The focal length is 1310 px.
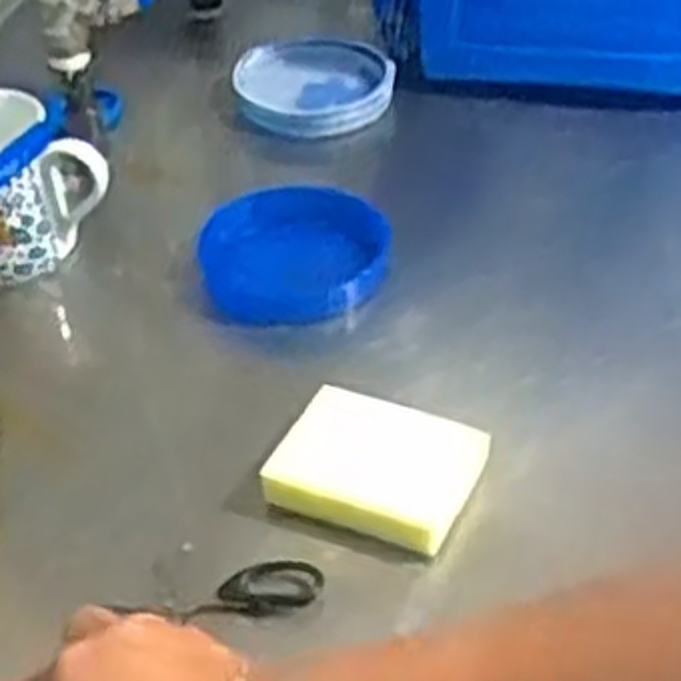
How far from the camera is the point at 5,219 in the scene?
84.8 cm

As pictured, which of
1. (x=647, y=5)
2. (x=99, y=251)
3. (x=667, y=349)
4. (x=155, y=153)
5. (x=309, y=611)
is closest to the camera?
(x=309, y=611)

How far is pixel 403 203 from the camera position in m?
0.90

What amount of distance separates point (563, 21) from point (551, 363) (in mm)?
291

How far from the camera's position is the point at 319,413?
72.5 cm

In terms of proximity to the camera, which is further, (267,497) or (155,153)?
(155,153)

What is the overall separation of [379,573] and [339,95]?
0.47 m

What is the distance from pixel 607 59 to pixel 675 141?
0.08 meters

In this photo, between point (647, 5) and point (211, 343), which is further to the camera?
point (647, 5)

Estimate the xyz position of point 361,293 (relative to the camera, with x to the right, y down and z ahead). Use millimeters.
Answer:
(14, -30, 835)

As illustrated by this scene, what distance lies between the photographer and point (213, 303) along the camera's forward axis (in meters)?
0.86

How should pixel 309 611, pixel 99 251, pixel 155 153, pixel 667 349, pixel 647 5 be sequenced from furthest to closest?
pixel 155 153, pixel 99 251, pixel 647 5, pixel 667 349, pixel 309 611

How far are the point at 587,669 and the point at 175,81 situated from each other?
870 millimetres

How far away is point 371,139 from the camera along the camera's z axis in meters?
0.98

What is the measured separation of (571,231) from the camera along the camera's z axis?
89.2cm

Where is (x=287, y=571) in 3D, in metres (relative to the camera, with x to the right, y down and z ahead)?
(-0.027, 0.117, 0.669)

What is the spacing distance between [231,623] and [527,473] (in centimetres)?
19.4

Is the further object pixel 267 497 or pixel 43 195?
pixel 43 195

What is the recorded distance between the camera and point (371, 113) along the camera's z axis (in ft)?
3.30

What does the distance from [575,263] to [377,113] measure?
22.4 cm

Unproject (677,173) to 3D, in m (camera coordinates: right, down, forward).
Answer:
(0.243, -0.121, 0.929)

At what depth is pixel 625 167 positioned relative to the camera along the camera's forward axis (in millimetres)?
942

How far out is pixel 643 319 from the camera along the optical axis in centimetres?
83.9
